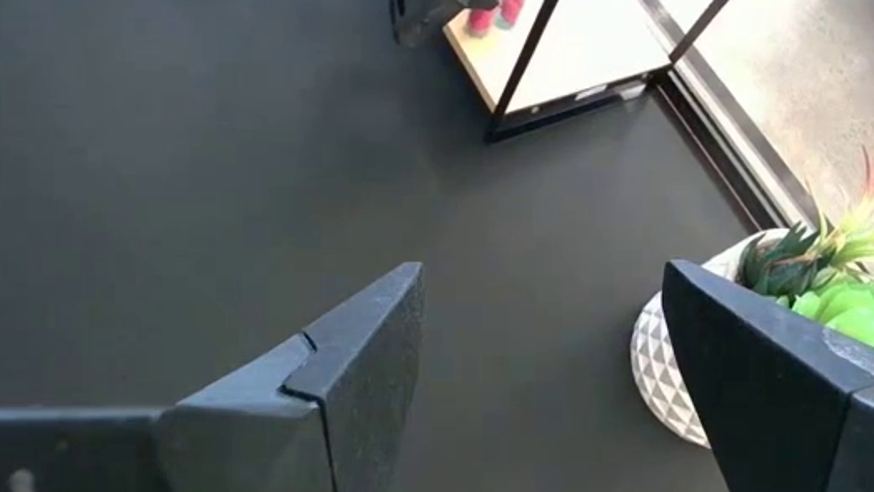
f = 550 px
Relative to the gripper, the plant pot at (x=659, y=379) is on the right.
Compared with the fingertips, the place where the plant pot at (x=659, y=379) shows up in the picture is lower.
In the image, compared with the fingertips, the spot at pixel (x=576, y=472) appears lower.
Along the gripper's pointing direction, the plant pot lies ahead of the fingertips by 8.7 in.
